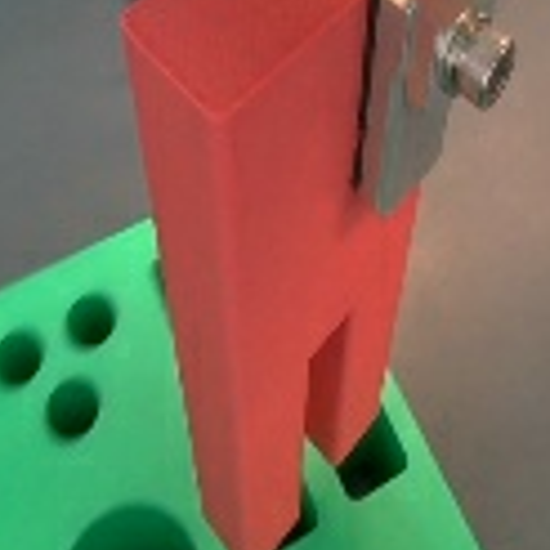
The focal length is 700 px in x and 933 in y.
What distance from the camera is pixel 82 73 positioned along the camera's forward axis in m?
0.44

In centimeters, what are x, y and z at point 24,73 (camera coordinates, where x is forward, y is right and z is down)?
(43.8, -15.6, -9.4)

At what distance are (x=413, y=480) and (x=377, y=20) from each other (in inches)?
7.07

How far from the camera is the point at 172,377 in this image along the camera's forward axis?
11.22 inches

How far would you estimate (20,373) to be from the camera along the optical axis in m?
0.31

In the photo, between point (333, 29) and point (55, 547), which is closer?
point (333, 29)

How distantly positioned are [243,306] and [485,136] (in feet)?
1.02

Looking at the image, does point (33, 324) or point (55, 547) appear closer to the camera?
point (55, 547)

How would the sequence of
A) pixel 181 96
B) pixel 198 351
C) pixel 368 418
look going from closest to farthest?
pixel 181 96 → pixel 198 351 → pixel 368 418

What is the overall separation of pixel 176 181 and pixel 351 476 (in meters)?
0.21

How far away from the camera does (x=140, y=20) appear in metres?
0.11

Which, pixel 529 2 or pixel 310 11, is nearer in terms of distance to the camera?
pixel 310 11

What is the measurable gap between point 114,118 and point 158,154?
31.3 centimetres

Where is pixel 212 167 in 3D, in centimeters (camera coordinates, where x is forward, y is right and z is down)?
(10.8, -1.0, -1.2)

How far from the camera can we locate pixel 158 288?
0.31m

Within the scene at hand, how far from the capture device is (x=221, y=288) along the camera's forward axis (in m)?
0.13

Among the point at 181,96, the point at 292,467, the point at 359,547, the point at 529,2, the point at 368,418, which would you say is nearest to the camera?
the point at 181,96

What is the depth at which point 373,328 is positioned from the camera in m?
0.19

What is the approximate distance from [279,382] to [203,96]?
0.232 feet

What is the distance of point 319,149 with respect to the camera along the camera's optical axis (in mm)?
124

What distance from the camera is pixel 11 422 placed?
277 millimetres

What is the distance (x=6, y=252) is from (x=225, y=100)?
0.31 meters

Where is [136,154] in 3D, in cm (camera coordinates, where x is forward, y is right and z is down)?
(40.6, -8.0, -5.2)
